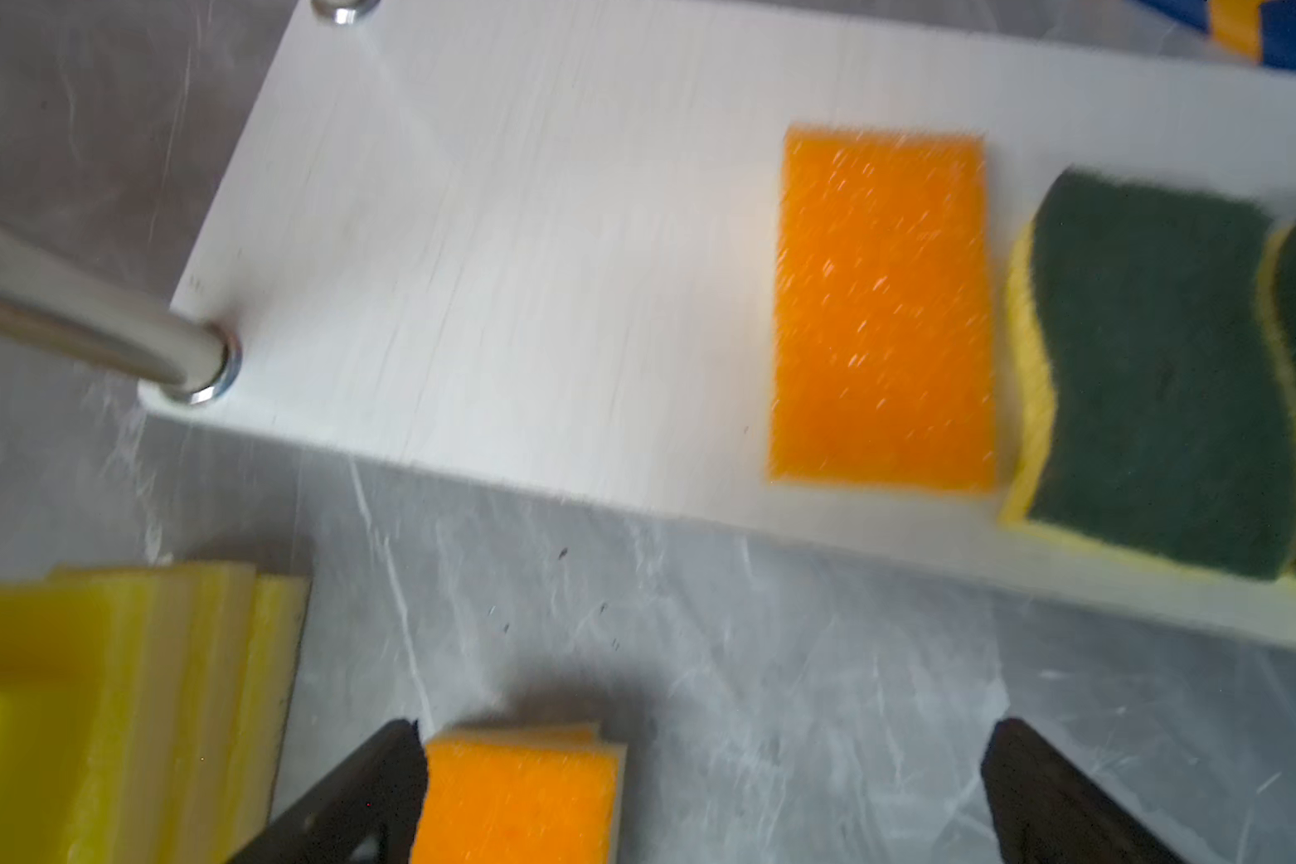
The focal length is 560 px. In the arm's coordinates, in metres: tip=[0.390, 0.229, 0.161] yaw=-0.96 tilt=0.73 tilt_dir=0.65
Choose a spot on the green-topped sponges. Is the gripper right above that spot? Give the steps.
Green-topped sponges: at (1158, 370)
Going straight down, the gripper lands at: (728, 664)
Error right in the image ≈ 0.128 m
Error up in the image ≈ 0.087 m
Image right, in the arm's axes = (cos(yaw), sin(yaw)) = (cos(-0.96), sin(-0.96)) = (0.574, -0.819)
Image up, in the arm's axes = (-sin(yaw), cos(yaw)) = (0.819, 0.574)
Move = error right × image right + error up × image up = 0.128 × (0.574, -0.819) + 0.087 × (0.819, 0.574) = (0.145, -0.055) m
Target = tip + move = (0.390, 0.229) + (0.145, -0.055) = (0.535, 0.174) m
Distance to move = √(0.145² + (-0.055)²) = 0.155 m
Lined up (within 0.02 m)? 0.155 ≥ 0.02, so no
